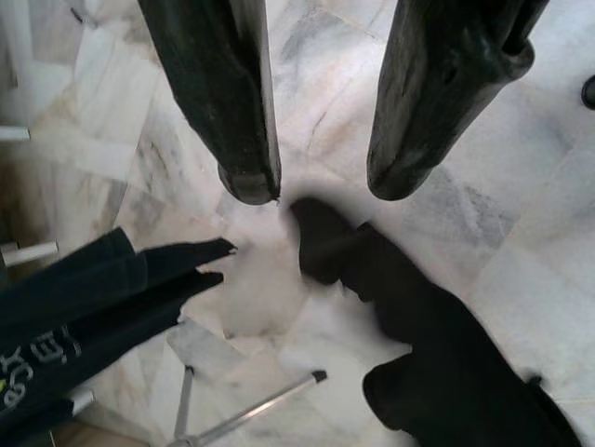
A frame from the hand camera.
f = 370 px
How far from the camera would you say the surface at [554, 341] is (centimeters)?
It's 71 centimeters away.
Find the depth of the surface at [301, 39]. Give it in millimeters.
Roughly 778 millimeters from the viewpoint.
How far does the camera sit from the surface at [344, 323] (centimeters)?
Close to 89 centimeters.
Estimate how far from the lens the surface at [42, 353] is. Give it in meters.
0.50 meters or so.
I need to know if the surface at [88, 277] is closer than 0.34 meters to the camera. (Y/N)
N
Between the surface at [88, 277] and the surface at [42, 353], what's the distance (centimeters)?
Roughly 14 centimeters in a straight line.
